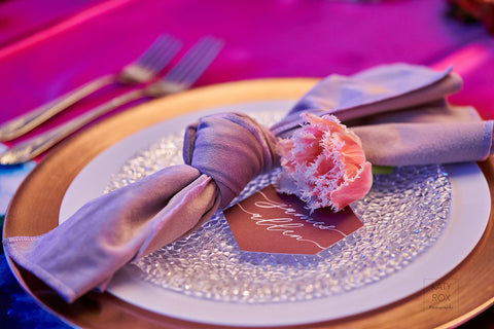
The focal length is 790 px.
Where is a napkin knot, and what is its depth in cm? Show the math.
Location: (230, 151)
Endpoints: (184, 139), (277, 162)
Apparent size = sqrt((277 - 184)^2 + (162 - 139)^2) = 96 px
Physical size: about 6.2 cm
Distance from the camera = focal length * physical size / apparent size = 790 * 6.2 / 96 = 51.0 cm
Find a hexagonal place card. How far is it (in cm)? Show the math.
Location: (286, 224)
Endpoints: (226, 219), (360, 226)
Apparent size = sqrt((360 - 226)^2 + (226 - 219)^2) = 134 px
Physical size: about 8.5 cm
Distance from the camera = focal length * physical size / apparent size = 790 * 8.5 / 134 = 50.1 cm
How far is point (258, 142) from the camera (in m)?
0.52
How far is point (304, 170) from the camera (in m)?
0.51
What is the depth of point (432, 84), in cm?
57.2
